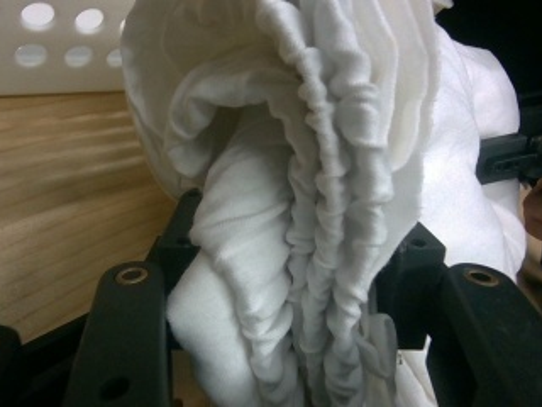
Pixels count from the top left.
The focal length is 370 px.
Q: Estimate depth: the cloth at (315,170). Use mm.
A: 66 mm.
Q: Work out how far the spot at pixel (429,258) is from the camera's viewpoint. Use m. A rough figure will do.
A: 0.07 m.
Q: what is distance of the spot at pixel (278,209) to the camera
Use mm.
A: 72 mm.
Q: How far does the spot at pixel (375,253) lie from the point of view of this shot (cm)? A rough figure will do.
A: 6 cm.
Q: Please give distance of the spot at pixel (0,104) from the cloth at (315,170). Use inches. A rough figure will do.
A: 5 in.
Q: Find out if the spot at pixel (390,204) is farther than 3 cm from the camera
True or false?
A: True.
